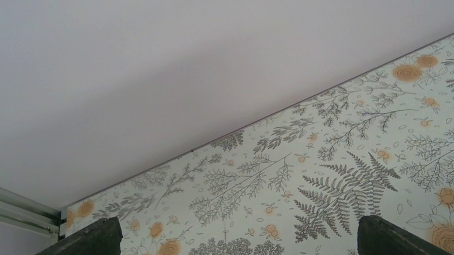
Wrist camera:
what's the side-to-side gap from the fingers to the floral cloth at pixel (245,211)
right: 0.012m
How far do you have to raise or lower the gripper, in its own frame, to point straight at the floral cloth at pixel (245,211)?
down: 0.163m
